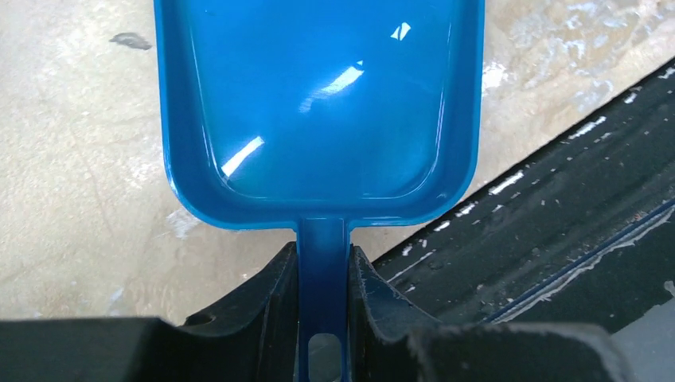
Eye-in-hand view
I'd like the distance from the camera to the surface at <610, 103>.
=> 16.0 centimetres
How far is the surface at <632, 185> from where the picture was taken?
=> 16.9 centimetres
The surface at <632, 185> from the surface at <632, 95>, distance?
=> 4.4 centimetres
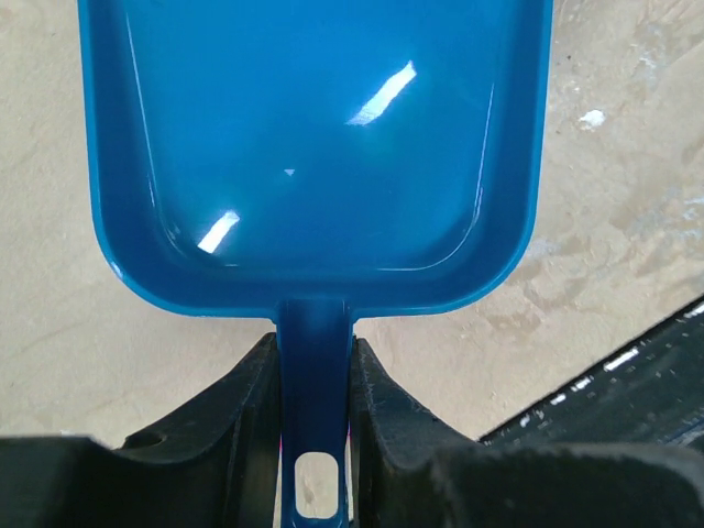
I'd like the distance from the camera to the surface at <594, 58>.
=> 19.5 centimetres
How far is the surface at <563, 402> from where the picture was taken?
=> 24.6 centimetres
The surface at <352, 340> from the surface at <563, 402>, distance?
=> 16.5 centimetres
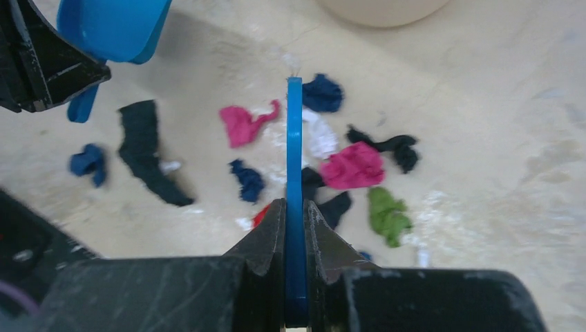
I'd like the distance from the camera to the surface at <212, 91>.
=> 38.8 centimetres
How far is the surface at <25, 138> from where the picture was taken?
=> 41.5 centimetres
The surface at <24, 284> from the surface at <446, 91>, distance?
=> 59.1 centimetres
